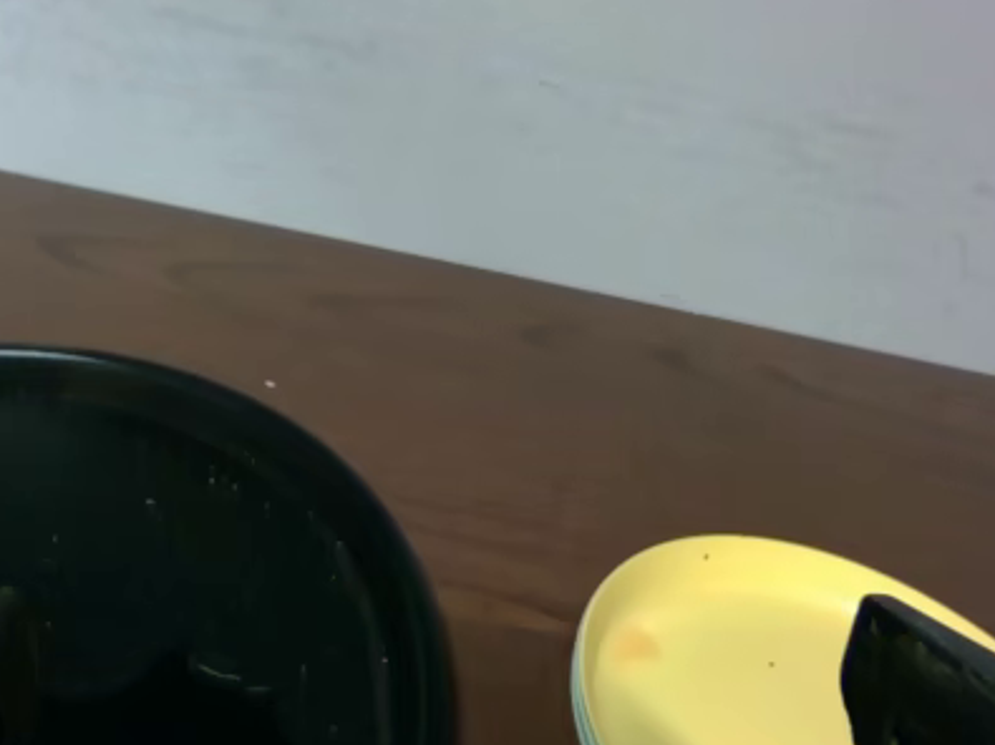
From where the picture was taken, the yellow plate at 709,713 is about twenty-nine centimetres away.
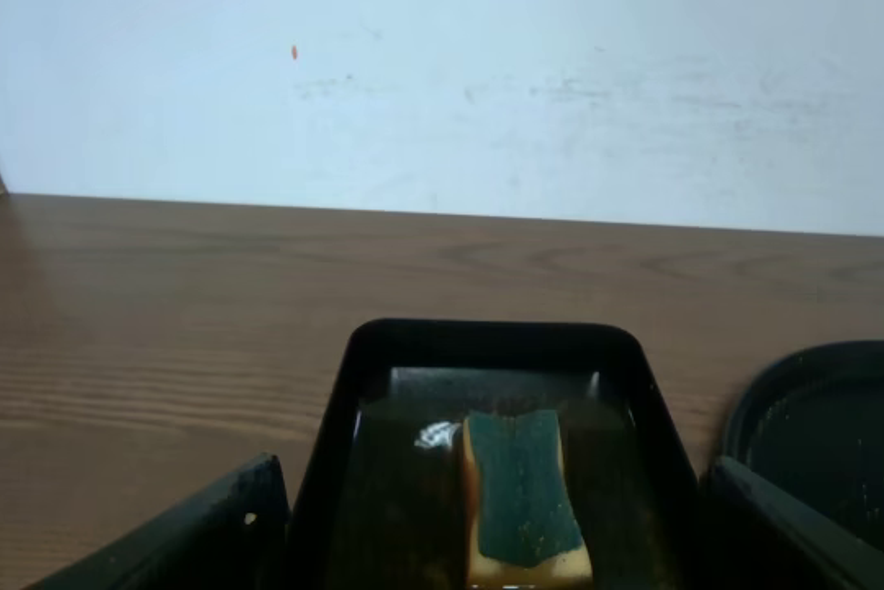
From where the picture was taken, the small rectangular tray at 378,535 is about twenty-six centimetres away.
